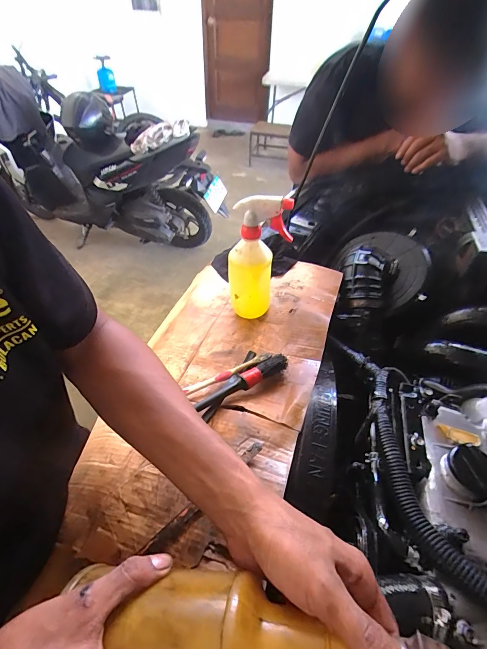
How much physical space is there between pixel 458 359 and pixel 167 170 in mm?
1817

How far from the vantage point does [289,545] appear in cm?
24.0

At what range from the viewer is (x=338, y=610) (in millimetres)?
213

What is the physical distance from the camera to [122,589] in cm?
24.6

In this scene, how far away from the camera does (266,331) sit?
577mm

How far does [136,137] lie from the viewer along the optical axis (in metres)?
1.897

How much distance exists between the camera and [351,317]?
0.639 m

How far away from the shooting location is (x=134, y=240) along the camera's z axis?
2.330 m

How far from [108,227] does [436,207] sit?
7.007 feet

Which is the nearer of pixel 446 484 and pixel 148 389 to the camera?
pixel 148 389

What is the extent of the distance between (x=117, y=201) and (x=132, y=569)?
87.72 inches

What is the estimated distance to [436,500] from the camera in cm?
40.1

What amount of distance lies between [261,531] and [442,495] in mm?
281

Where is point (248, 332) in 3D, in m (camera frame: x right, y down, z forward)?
(0.009, 0.014, 0.574)

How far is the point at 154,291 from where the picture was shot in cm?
220.8

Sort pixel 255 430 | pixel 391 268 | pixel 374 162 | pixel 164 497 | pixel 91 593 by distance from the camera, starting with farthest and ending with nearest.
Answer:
pixel 374 162 → pixel 391 268 → pixel 255 430 → pixel 164 497 → pixel 91 593

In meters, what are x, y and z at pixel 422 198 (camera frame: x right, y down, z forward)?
(0.453, -0.317, 0.835)

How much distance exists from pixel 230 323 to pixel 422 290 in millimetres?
440

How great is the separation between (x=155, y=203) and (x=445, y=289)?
1839 mm

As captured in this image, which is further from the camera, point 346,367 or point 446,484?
point 346,367

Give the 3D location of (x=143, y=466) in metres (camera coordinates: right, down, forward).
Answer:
(-0.122, 0.174, 0.406)

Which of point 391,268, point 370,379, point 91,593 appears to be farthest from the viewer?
point 391,268

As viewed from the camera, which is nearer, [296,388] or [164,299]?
[296,388]
